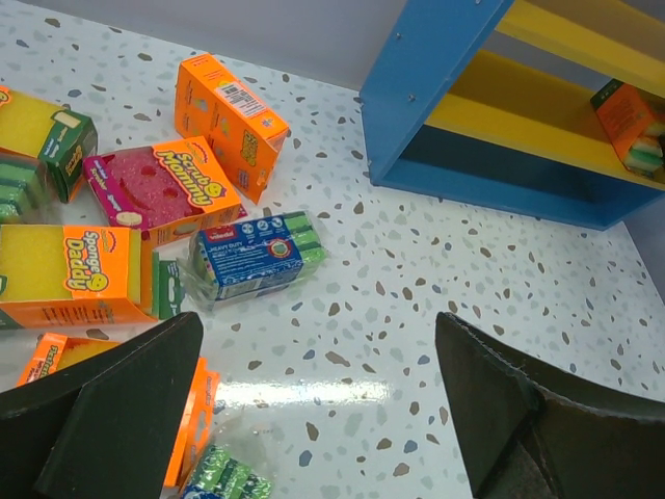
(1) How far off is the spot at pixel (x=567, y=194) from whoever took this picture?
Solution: around 77.9 cm
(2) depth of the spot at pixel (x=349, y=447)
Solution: around 41.7 cm
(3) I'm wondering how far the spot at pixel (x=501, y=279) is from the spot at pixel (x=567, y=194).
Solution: around 29.6 cm
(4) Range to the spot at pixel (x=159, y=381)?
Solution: around 11.2 cm
